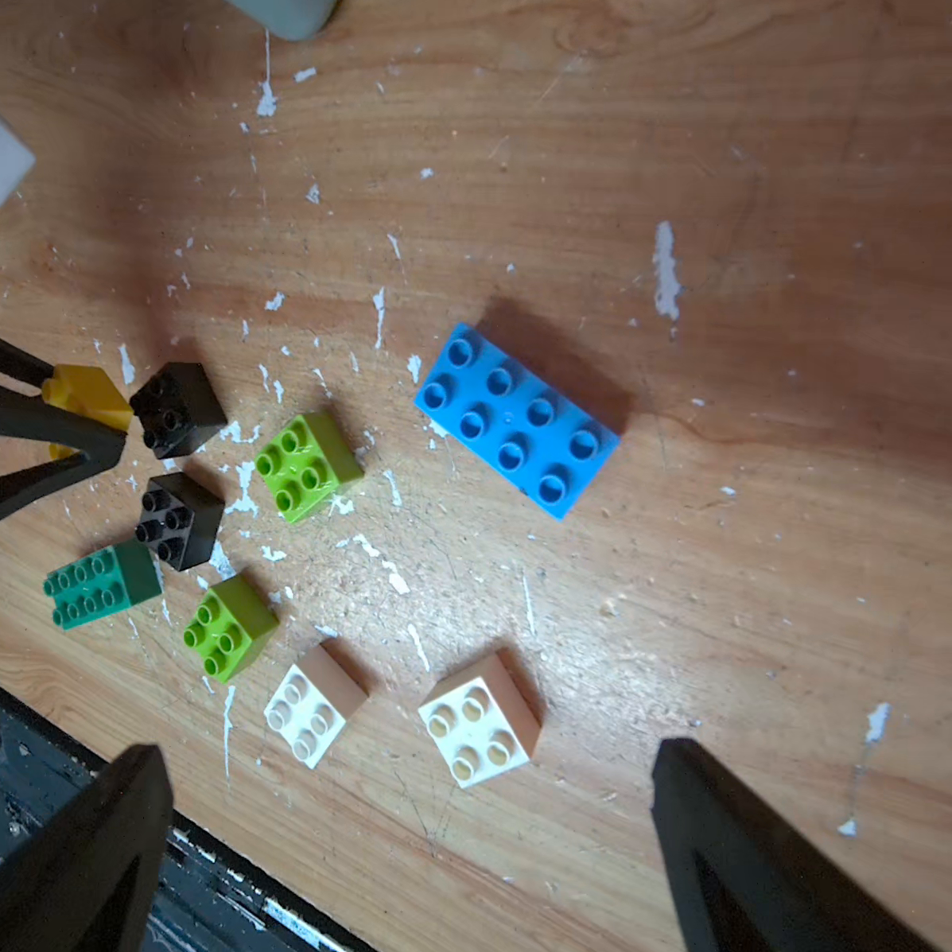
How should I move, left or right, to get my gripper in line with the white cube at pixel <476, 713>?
Right

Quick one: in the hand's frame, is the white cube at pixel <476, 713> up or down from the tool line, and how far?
Down 7.3 centimetres

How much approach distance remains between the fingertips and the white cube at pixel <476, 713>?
About 7.3 centimetres

